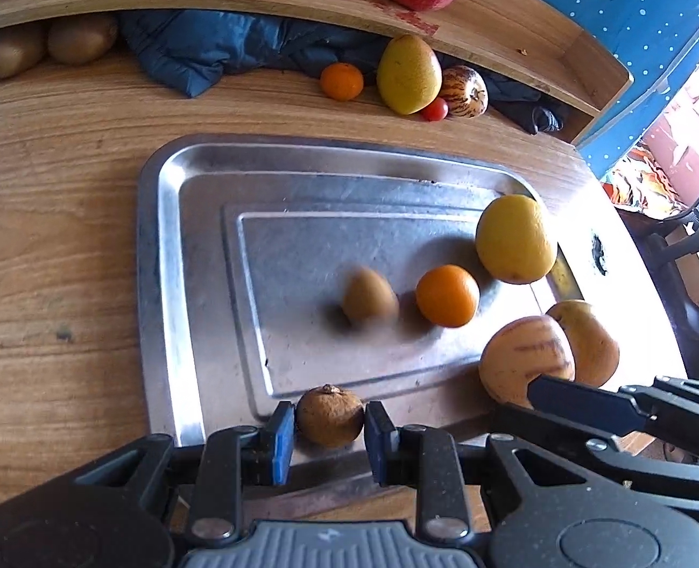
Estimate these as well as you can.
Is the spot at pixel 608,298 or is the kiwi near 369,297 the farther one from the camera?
spot at pixel 608,298

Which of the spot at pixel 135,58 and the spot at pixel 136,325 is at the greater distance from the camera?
spot at pixel 135,58

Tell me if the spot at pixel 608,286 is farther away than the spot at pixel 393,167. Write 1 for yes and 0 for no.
1

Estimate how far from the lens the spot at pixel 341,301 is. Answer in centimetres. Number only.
20.9

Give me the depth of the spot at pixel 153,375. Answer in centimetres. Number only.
14.4

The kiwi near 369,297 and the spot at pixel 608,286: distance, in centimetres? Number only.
27.3

